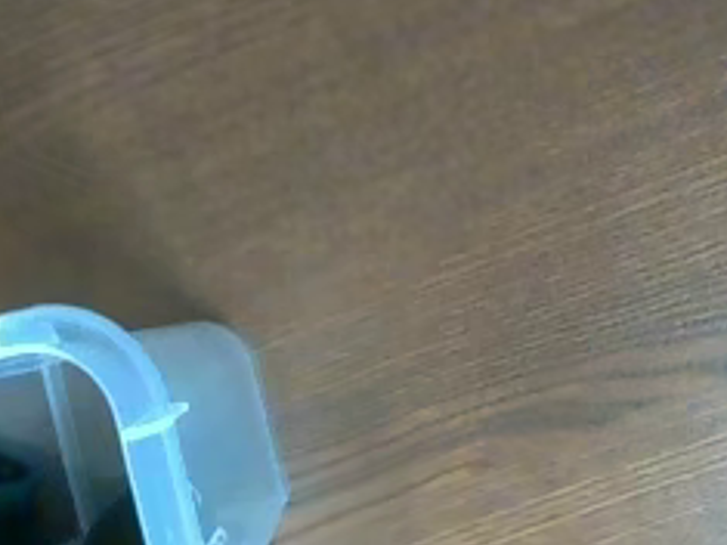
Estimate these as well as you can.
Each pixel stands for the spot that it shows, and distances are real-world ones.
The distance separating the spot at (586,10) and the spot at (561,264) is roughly 4 inches.
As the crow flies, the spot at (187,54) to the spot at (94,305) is 4 inches.
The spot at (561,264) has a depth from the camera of 14 inches.
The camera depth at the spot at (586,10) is 13 inches.
